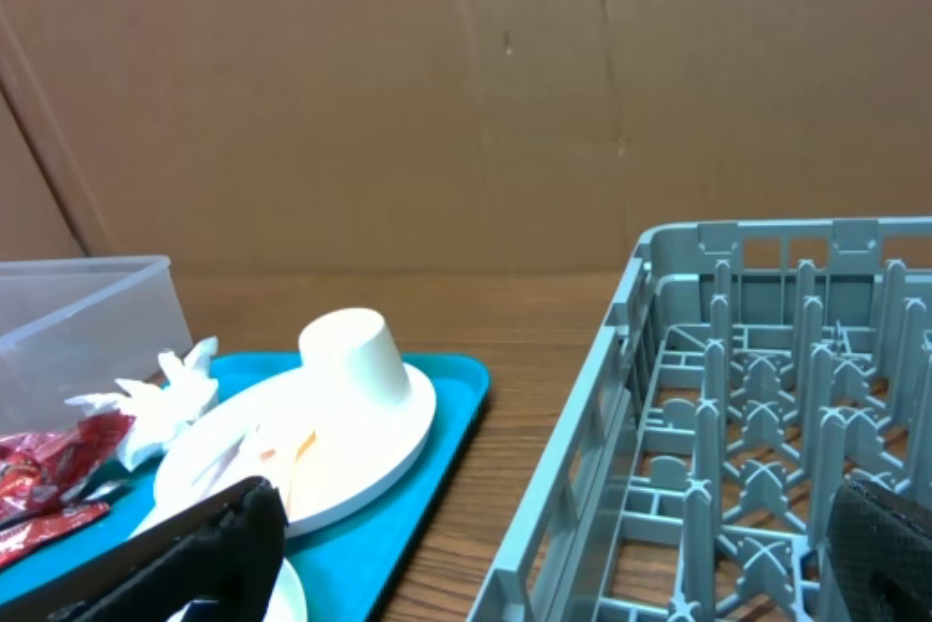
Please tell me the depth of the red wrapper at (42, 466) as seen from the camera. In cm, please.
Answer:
37.6 cm
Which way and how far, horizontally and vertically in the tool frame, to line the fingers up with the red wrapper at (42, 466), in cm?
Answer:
33.5 cm left, 18.6 cm down
